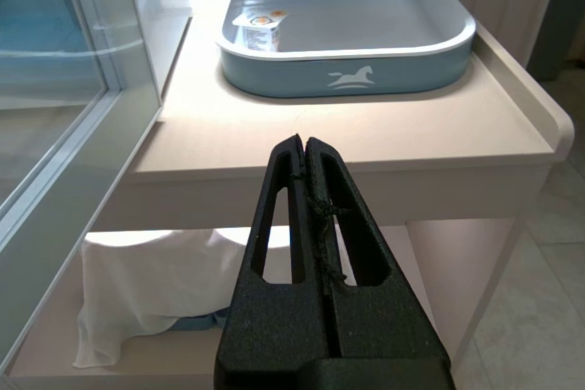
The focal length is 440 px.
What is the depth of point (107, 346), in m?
0.821
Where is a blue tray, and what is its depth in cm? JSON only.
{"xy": [347, 69], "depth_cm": 52.7}
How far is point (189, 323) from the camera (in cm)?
84.2
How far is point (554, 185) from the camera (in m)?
1.617
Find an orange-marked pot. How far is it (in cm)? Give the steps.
Pixel: (261, 29)
Opposite edges: (237, 26), (279, 31)
Size in the image = √((279 - 237)² + (31 - 26)²) = 42 px
Actual size ≈ 5.6 cm
Depth = focal length · actual size / size in the image = 440 · 5.6 / 42 = 58.7 cm
